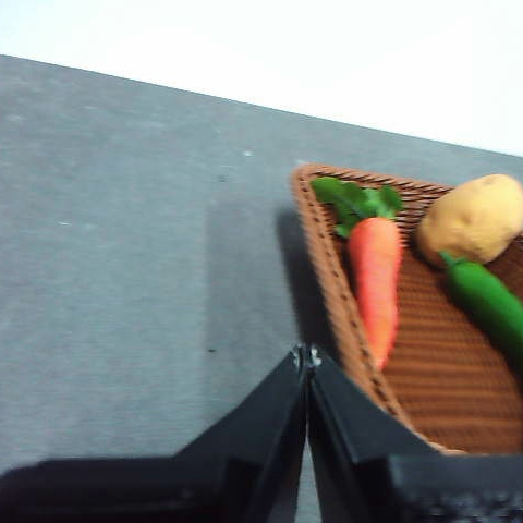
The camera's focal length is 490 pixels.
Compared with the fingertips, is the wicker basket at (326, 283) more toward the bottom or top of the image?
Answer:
Top.
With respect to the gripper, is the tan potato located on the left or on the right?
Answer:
Right.
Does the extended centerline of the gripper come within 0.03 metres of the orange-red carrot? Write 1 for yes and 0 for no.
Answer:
0
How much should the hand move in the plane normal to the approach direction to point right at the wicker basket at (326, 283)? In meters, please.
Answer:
Right: 0.011 metres, then down: 0.034 metres.
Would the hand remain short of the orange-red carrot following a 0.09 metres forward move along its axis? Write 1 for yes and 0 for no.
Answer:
1
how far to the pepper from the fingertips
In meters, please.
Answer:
0.238 metres.
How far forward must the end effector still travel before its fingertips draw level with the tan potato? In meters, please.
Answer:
0.249 metres.
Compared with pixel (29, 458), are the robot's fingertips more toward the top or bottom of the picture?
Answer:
Top.
